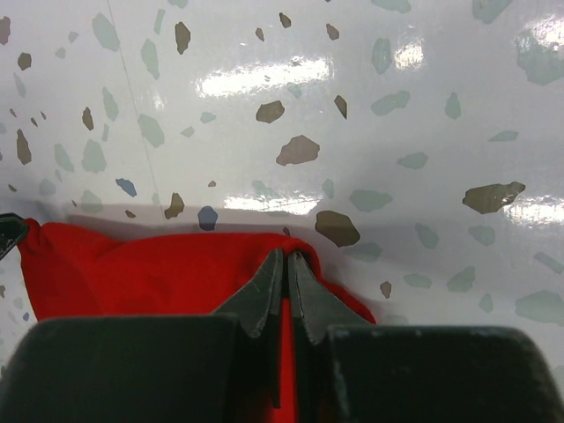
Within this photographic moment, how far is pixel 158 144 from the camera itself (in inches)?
7.07

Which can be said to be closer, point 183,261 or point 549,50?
point 549,50

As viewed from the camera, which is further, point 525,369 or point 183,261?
point 183,261

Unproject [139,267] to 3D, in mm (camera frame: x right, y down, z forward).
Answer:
(-82, 28, 190)

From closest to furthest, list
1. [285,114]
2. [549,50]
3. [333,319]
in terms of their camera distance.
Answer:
1. [333,319]
2. [549,50]
3. [285,114]

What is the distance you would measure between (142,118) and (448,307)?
172mm

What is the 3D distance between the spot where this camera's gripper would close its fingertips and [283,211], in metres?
0.03

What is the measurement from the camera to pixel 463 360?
3.1 cm

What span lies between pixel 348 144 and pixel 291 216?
0.143 feet

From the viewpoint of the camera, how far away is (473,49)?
0.365 ft

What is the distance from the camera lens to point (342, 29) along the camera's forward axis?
12.5 cm

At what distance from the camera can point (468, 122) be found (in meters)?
0.12

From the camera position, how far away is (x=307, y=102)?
0.14 m

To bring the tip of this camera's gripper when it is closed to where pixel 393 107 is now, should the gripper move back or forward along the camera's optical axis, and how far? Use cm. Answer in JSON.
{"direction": "back", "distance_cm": 2.2}

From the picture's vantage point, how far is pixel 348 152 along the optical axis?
0.462 feet

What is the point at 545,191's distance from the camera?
4.63 inches

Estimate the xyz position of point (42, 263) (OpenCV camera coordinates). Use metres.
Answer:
(-0.169, 0.032, 0.235)

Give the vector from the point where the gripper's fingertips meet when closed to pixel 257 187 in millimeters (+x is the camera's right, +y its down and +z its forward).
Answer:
(-13, -32, 15)

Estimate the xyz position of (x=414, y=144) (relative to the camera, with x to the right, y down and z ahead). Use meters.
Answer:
(0.047, -0.027, 0.129)

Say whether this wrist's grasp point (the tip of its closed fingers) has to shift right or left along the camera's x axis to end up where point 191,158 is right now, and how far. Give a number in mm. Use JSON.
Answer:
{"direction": "left", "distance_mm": 48}

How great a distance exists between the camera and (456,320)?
148mm

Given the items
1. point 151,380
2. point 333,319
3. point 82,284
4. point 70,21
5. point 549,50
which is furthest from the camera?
point 82,284

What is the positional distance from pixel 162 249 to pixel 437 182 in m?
0.14

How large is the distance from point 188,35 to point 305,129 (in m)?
0.07

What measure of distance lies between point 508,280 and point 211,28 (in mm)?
158

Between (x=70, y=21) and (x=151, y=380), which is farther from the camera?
(x=70, y=21)

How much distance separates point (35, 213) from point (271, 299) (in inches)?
9.52
